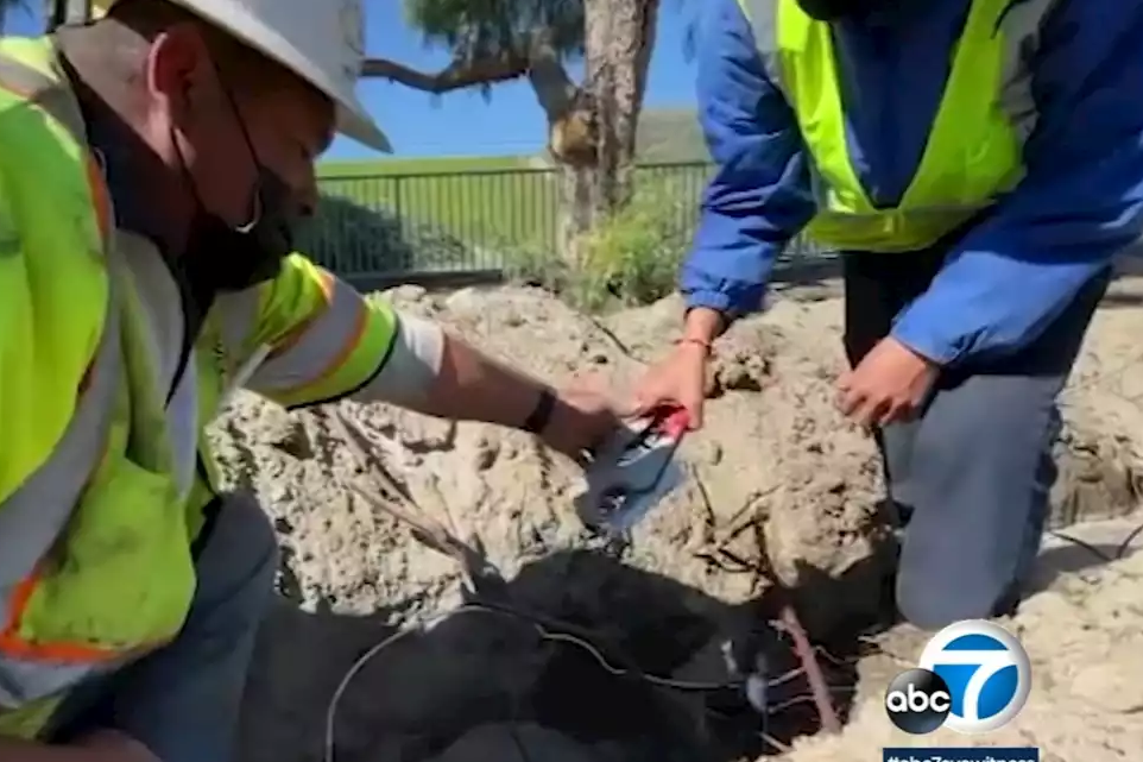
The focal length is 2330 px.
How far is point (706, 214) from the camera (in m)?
2.855
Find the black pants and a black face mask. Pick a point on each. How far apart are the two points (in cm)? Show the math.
Black pants: pixel (965, 447), depth: about 275.5 cm
Black face mask: pixel (242, 243), depth: about 229.3 cm
Gap in the image plane: about 84.4 cm
Depth gap = 275.5 - 229.3 = 46.2 cm
Distance = sqrt(gap in the image plane^2 + depth gap^2) = sqrt(84.4^2 + 46.2^2) = 96.2 cm
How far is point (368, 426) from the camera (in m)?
3.227
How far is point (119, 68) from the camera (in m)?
2.126
